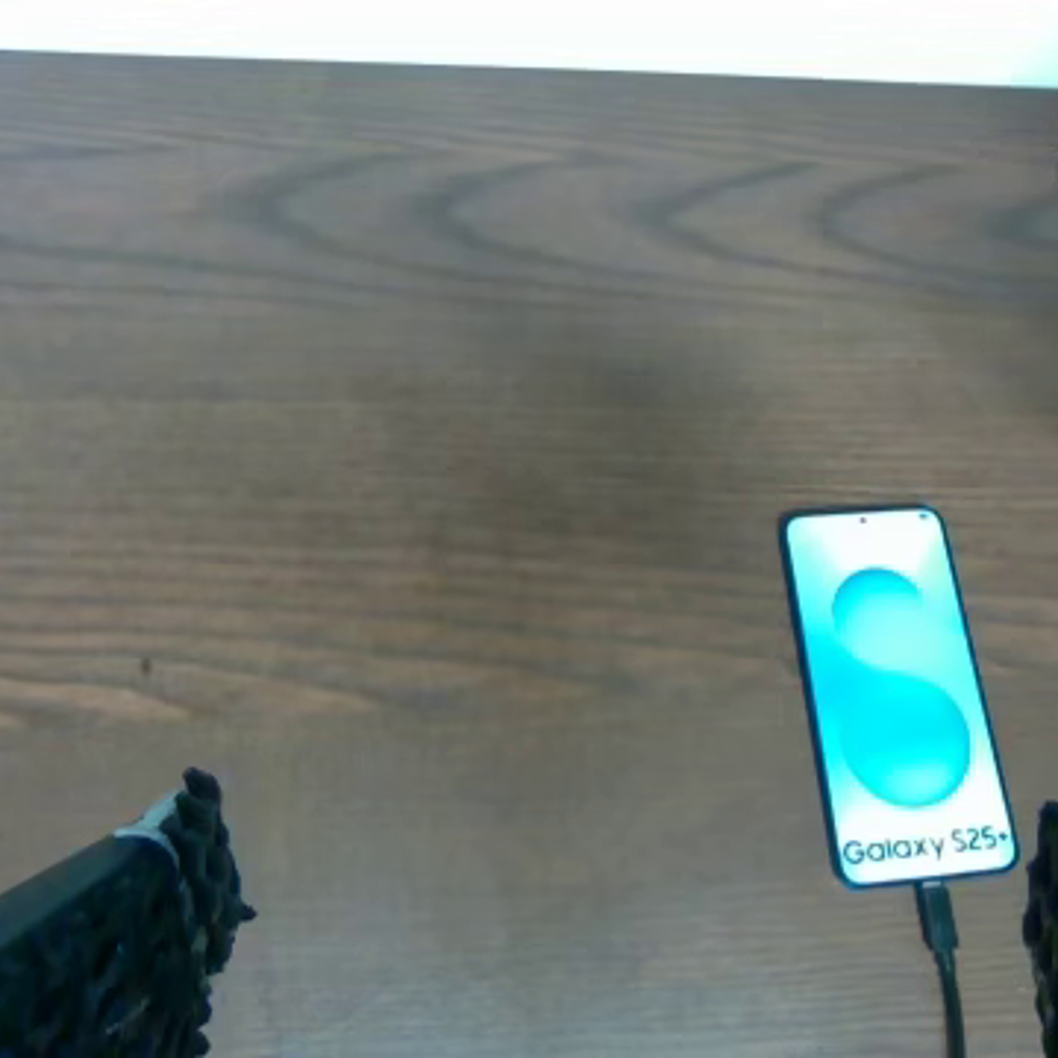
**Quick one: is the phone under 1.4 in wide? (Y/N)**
N

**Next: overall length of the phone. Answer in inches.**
The length of the phone is about 6.1 in.

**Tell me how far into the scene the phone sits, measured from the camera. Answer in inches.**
The camera is separated from the phone by 14.9 in.

